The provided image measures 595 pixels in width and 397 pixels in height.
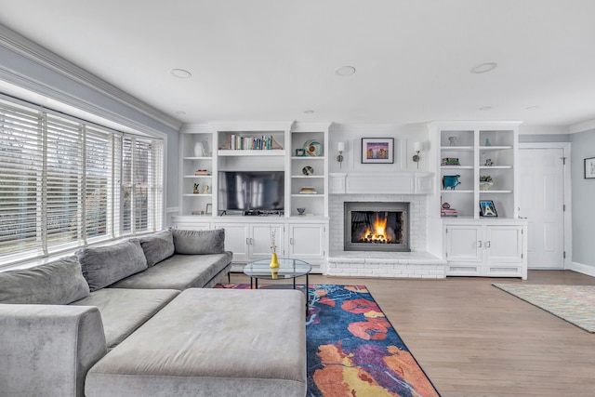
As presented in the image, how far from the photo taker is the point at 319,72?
2.41m

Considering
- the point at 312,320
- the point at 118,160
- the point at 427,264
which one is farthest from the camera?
the point at 427,264

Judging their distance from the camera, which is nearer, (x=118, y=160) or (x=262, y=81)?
(x=262, y=81)

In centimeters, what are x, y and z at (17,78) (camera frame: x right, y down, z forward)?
(-200, -86, 192)

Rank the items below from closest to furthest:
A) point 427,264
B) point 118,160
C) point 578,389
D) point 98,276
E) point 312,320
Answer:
point 578,389, point 98,276, point 312,320, point 118,160, point 427,264

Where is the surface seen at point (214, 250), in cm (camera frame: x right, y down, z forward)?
(-105, 66, 339)

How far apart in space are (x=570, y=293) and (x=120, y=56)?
5.49m

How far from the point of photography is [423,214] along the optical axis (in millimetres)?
4445

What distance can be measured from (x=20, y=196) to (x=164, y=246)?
1.30m

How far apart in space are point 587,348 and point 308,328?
224cm

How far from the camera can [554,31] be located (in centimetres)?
180

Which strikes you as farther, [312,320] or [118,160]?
[118,160]

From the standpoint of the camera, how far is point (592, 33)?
1821 mm

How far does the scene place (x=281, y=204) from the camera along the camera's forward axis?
167 inches

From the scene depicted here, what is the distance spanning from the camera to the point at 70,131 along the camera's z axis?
2.63 metres

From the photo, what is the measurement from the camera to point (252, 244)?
13.5 ft

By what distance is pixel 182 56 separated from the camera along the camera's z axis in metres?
2.16

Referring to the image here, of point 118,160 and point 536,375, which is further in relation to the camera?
point 118,160

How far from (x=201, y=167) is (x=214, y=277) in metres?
2.32

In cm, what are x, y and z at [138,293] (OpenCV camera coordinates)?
(-122, 73, 207)

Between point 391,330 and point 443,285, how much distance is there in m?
1.71

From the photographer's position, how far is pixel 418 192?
4160mm

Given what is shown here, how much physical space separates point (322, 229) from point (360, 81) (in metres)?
2.20
